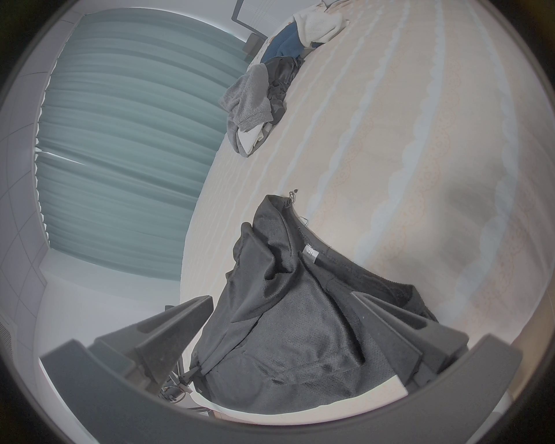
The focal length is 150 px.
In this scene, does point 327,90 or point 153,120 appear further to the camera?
point 153,120

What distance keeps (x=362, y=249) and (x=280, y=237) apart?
8.3 cm

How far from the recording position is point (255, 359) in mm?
148

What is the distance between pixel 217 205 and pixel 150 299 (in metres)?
2.407

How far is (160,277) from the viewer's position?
2.021m

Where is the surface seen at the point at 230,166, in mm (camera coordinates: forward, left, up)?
(541, 181, 217)

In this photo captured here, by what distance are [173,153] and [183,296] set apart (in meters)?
1.317

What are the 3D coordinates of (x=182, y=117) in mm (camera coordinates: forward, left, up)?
(1075, 883, 984)

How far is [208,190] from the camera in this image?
0.857 m

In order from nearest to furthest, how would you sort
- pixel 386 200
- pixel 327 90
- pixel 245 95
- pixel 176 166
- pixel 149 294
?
pixel 386 200 < pixel 327 90 < pixel 245 95 < pixel 176 166 < pixel 149 294

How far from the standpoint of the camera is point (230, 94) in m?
0.310

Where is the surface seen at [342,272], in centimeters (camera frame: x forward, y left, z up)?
(11.5, -5.5, -4.2)

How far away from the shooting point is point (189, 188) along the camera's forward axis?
150.4cm

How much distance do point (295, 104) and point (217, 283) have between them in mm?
448

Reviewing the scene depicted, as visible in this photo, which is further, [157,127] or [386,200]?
[157,127]

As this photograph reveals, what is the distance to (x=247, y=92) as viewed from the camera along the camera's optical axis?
266 mm

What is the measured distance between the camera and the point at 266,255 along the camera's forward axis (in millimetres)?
156

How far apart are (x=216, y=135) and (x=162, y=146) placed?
557mm

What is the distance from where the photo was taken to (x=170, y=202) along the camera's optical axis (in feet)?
4.921

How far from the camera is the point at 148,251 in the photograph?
5.577ft

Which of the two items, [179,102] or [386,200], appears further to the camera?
[179,102]

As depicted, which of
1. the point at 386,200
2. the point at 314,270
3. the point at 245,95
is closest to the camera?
the point at 386,200

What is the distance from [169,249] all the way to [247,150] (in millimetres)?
2155
